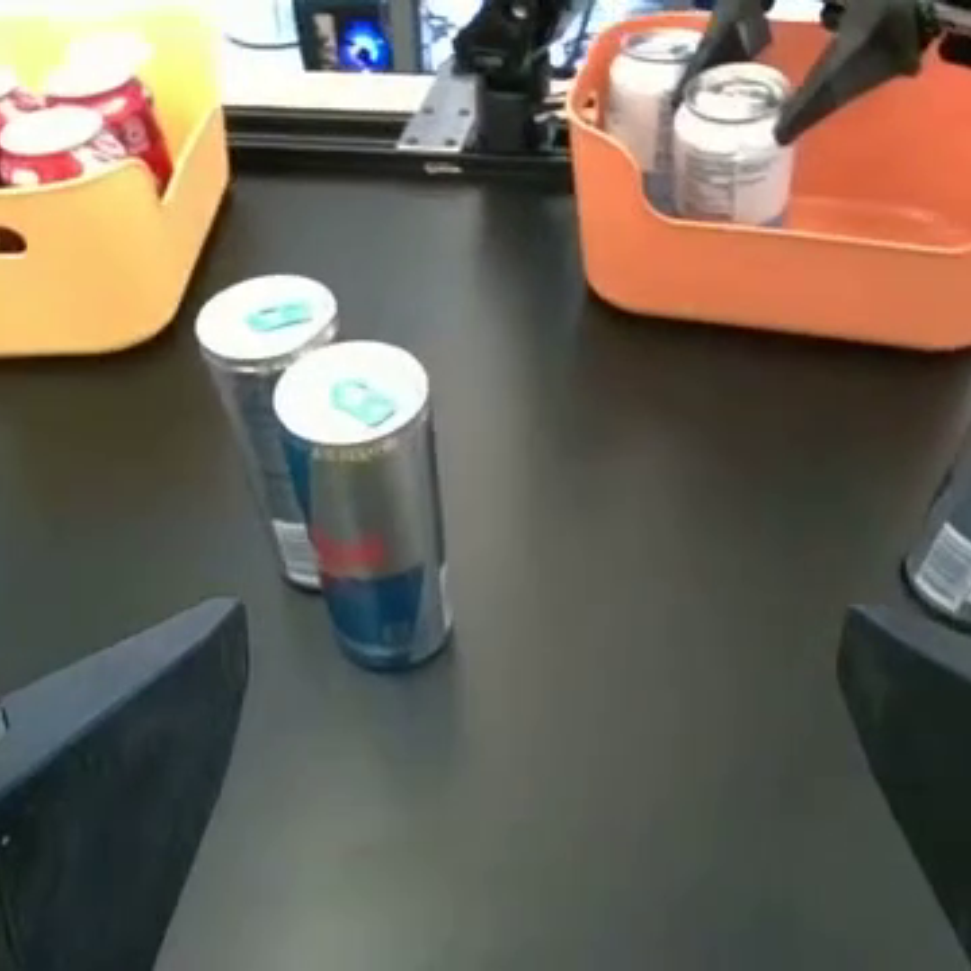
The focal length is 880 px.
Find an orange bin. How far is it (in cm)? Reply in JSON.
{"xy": [934, 203], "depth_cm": 58.5}
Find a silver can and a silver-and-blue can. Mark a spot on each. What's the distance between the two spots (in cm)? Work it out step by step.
Silver can: at (732, 157), depth ≈ 45.6 cm
Silver-and-blue can: at (354, 392), depth ≈ 29.3 cm
Difference in the image plane ≈ 22.7 cm
Depth difference = 45.6 − 29.3 = 16.3 cm
Total distance = √(difference in the image plane² + depth difference²) = √(22.7² + 16.3²) = 27.9 cm
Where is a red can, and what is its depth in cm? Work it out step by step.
Pixel: (60, 144)
Opposite edges: (0, 160), (109, 129)
Apparent span = √((109 − 0)² + (160 − 129)²) = 113 px
Physical span ≈ 5.7 cm
Distance from the camera = focal length × physical span / apparent span = 880 × 5.7 / 113 = 44.4 cm
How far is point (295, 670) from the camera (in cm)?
37.8
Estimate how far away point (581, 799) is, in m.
0.334
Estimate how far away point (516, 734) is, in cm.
35.4
